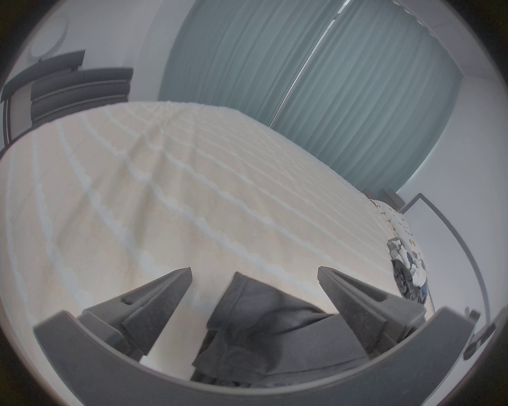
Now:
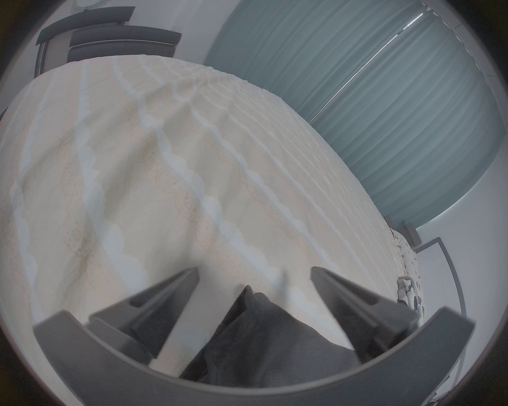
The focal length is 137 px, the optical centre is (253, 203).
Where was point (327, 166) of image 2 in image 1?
[290, 164]
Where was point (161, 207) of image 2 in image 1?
[171, 232]
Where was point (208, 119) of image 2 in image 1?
[181, 159]
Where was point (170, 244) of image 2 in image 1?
[183, 252]
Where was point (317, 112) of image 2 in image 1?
[275, 114]
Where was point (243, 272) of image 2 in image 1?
[232, 259]
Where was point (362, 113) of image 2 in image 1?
[316, 104]
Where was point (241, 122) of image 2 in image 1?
[207, 152]
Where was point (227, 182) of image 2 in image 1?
[208, 205]
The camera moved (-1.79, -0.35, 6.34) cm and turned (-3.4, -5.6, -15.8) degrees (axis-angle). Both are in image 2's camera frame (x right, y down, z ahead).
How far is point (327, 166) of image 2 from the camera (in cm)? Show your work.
In image 1: (290, 164)
Lens distortion: too large to triangulate
Depth: about 43.4 cm
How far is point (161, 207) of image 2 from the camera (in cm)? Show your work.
In image 1: (171, 232)
Lens distortion: too large to triangulate
Depth: about 9.1 cm
